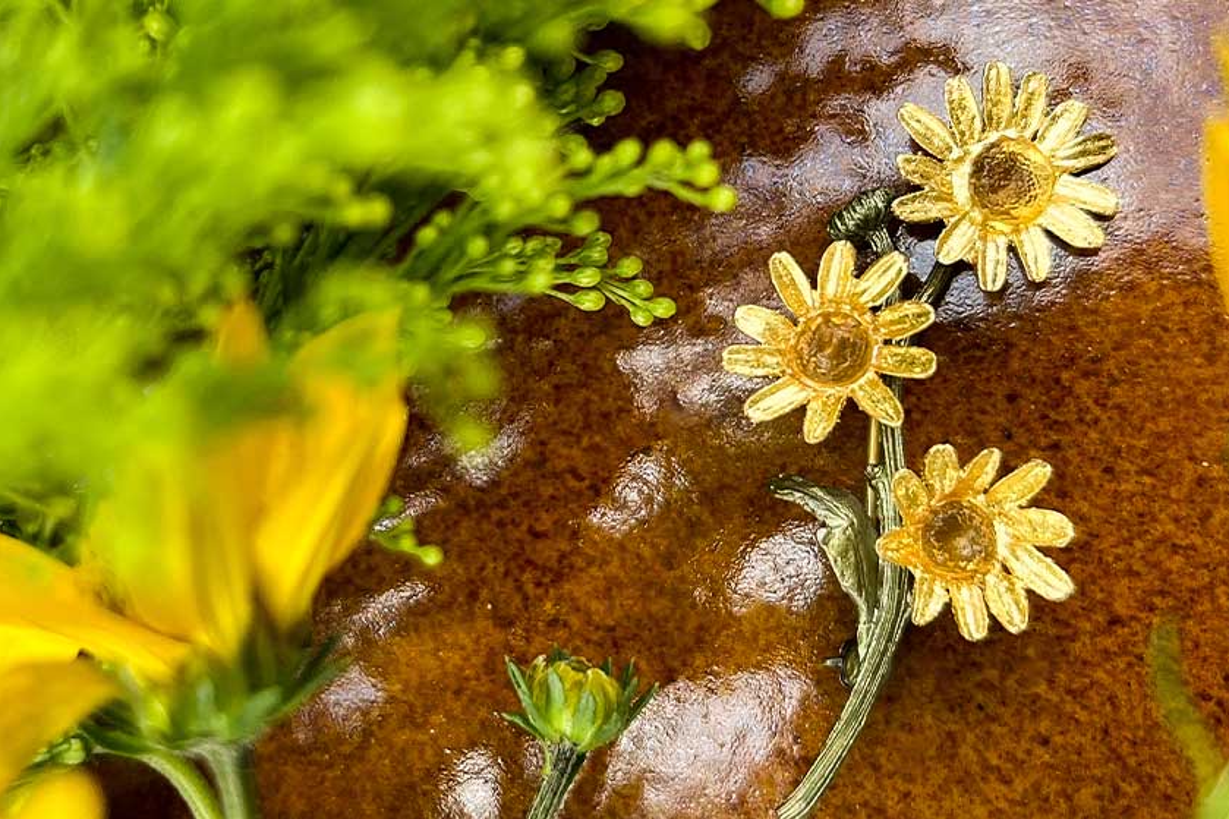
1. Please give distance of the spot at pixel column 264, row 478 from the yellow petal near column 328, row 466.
roughly 0.5 centimeters
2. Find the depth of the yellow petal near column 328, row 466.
roughly 14.3 centimeters
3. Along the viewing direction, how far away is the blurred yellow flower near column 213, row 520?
roughly 13.9 centimeters
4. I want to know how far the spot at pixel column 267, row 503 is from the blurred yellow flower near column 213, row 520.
roughly 0.5 centimeters
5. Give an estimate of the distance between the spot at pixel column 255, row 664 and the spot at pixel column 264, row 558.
roughly 1.3 centimeters
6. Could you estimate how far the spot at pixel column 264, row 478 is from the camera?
roughly 14.2 centimeters
